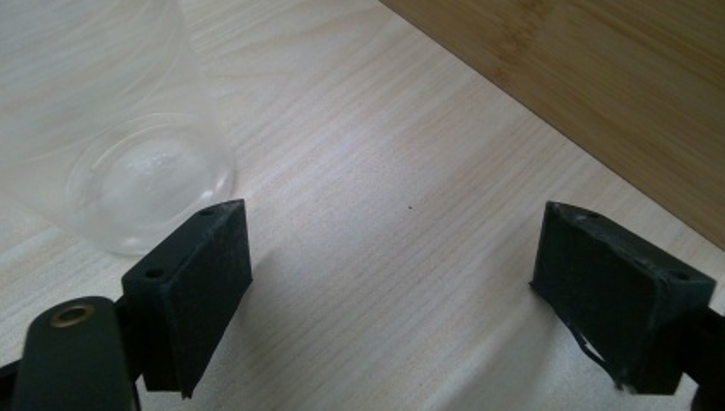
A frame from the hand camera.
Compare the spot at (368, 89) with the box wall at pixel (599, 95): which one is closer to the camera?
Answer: box wall at pixel (599, 95)
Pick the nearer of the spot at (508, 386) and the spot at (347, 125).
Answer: spot at (508, 386)
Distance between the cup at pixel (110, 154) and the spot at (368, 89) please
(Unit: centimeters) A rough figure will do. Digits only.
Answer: 9
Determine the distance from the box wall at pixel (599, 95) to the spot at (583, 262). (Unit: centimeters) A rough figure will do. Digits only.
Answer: 6
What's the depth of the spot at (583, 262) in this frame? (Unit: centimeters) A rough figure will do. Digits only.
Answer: 8
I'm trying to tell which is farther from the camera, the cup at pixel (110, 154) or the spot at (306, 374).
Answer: cup at pixel (110, 154)
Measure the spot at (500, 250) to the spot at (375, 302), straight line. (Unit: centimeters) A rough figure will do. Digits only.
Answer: 4
